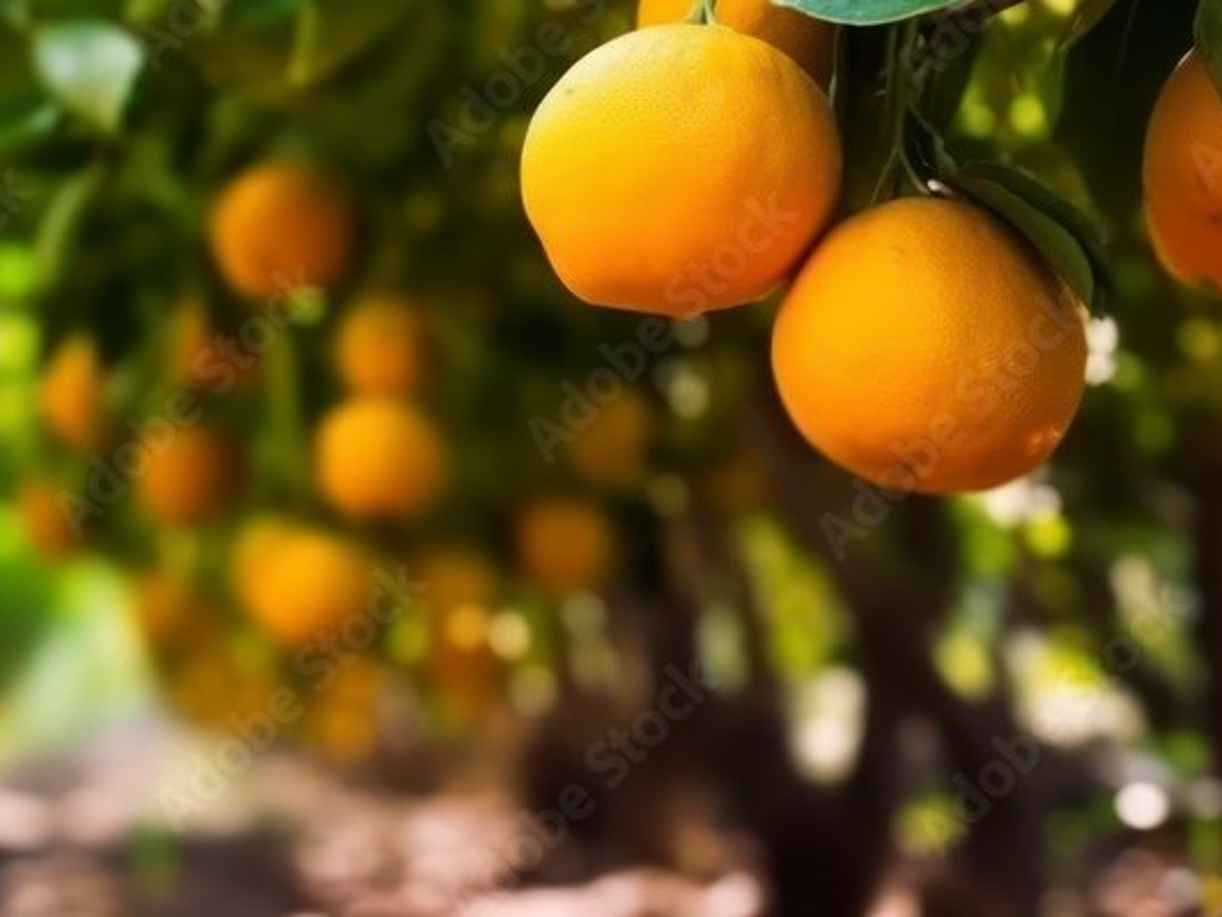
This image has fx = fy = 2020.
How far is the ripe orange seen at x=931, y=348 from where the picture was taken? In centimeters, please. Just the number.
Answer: 44.9
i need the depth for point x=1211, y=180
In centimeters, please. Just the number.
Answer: 49.6
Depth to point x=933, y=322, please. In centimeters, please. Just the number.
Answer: 44.7
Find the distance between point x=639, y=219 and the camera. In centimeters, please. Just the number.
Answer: 45.3
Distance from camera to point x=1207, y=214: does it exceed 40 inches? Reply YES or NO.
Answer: NO.
